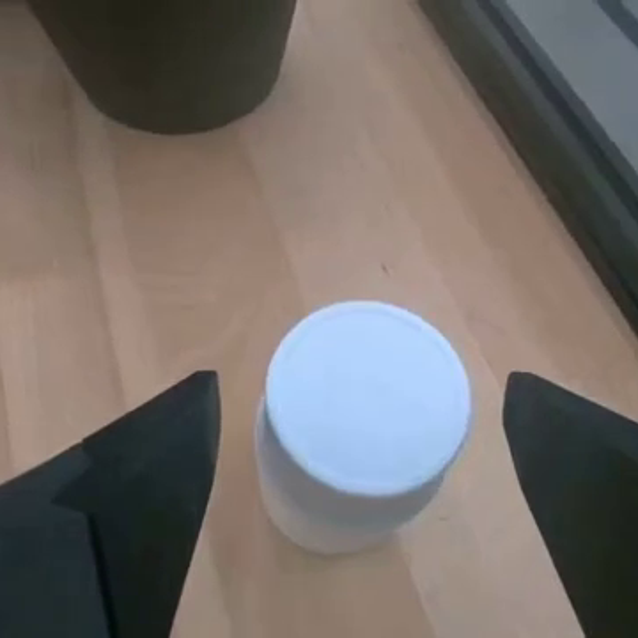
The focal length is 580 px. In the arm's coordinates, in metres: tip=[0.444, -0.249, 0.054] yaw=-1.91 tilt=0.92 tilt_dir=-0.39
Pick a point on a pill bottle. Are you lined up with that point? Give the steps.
Pill bottle: pixel (360, 422)
Spot straight below the gripper: (362, 416)
Offset right in the image ≈ -0.002 m
Offset up in the image ≈ -0.005 m
Image right, in the arm's axes = (cos(yaw), sin(yaw)) = (cos(-1.91), sin(-1.91)) = (-0.333, -0.943)
Image up, in the arm's axes = (-sin(yaw), cos(yaw)) = (0.943, -0.333)
Move = offset right · image right + offset up · image up = -0.002 · (-0.333, -0.943) + (-0.005) · (0.943, -0.333) = (-0.004, 0.004) m
New position = tip + move = (0.444, -0.249) + (-0.004, 0.004) = (0.440, -0.245) m
Distance to move = √((-0.004)² + 0.004²) = 0.006 m
Lined up (within 0.02 m)? 0.006 < 0.02, so yes
